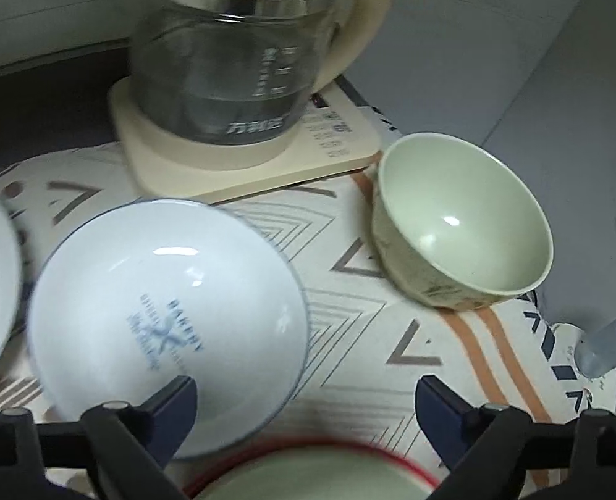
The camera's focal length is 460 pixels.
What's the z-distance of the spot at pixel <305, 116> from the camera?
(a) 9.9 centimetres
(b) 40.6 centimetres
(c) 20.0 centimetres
(b)
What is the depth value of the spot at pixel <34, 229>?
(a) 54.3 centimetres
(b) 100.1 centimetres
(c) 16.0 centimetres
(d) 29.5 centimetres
(d)
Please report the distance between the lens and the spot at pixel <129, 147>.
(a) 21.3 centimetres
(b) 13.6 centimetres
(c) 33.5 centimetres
(c)
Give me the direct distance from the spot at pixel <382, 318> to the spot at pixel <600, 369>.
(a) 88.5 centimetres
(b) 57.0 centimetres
(b)
